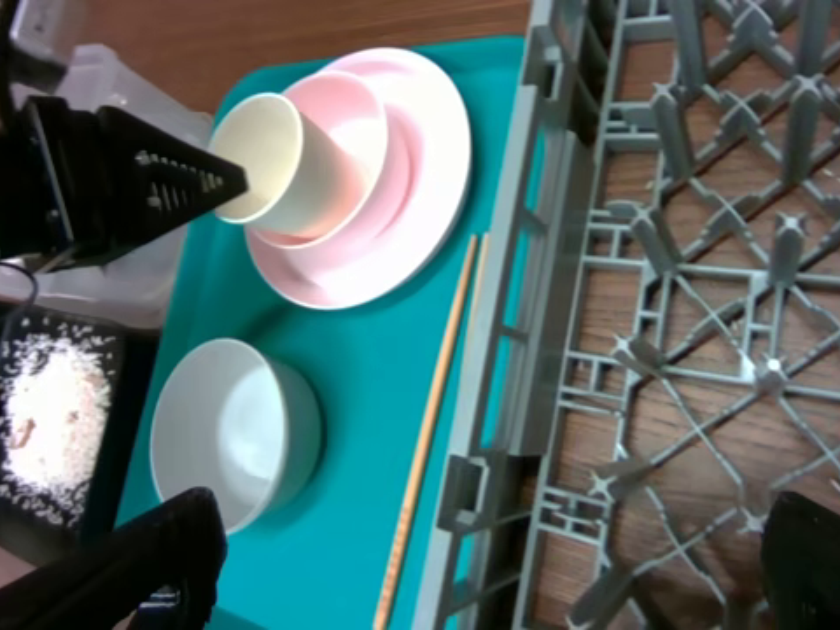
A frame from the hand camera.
distance left right from fingers to the white cup seen at column 307, row 182?
Probably 0.102 m to the left.
need to line the fingers up with the plate seen at column 412, row 84, which way, left or right?
Hmm, left.
In its own camera frame, must the tool tip rise or drop to point straight at the plate seen at column 412, row 84?
Shift up.
Is the gripper going to be short of the plate seen at column 412, row 84 even after moving 0.2 m in the direction it points?
yes
in gripper frame, up/down to the white cup seen at column 307, row 182?
Should be 0.007 m up.
How far ahead along the tool axis is the white cup seen at column 307, row 182 from the TCP?
0.239 m from the fingertips.
